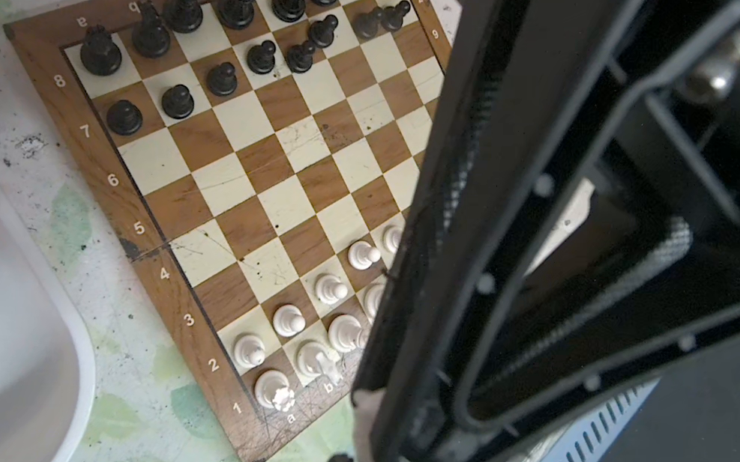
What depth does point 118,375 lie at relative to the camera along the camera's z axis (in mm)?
270

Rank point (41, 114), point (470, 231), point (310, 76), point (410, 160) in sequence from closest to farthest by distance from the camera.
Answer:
point (470, 231), point (41, 114), point (310, 76), point (410, 160)

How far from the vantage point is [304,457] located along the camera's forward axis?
30.6 centimetres

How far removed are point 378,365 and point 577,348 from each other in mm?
32

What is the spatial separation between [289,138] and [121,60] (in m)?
0.093

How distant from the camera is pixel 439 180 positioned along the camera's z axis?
8.3cm

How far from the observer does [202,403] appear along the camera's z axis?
0.936 feet

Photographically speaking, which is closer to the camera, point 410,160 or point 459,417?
point 459,417

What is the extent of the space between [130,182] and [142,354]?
3.29 inches

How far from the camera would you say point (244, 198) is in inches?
11.22

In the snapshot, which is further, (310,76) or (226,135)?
(310,76)

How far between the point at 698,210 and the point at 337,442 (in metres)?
0.277

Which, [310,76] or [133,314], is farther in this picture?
[310,76]

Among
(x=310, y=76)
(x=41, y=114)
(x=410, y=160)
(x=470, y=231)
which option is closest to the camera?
(x=470, y=231)

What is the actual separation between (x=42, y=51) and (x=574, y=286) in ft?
0.876

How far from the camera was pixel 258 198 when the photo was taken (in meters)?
0.288

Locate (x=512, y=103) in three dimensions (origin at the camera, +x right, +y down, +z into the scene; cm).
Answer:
(1.9, -1.6, 6.7)

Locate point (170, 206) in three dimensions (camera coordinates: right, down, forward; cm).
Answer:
(-10.3, -1.3, 26.9)

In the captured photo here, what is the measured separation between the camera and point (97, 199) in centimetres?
25.6

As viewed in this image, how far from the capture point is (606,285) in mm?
88

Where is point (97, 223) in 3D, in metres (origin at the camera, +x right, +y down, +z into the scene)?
(-0.139, -0.005, 0.269)

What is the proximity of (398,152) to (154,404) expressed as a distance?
19.2cm

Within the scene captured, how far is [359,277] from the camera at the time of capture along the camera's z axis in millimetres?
310
